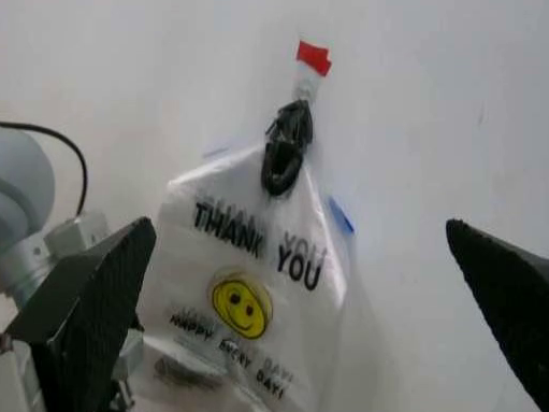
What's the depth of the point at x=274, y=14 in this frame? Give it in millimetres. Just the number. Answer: 611
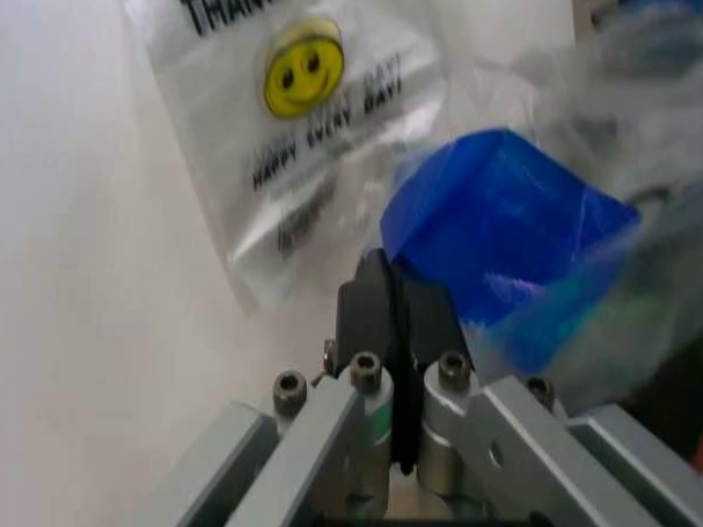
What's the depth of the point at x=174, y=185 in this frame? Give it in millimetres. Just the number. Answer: 455
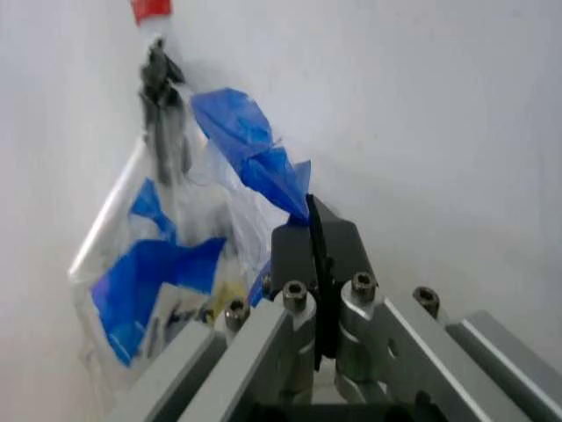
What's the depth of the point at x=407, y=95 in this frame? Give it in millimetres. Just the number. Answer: 311
